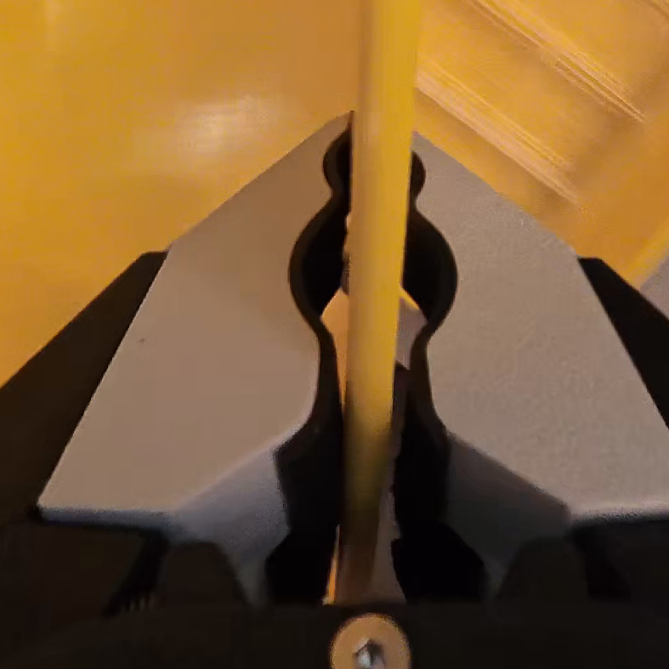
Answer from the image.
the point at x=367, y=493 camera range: 9.9 centimetres
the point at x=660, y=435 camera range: 7.3 centimetres
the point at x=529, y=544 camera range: 6.6 centimetres
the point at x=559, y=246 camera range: 9.5 centimetres
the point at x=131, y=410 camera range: 7.9 centimetres
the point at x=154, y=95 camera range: 17.4 centimetres
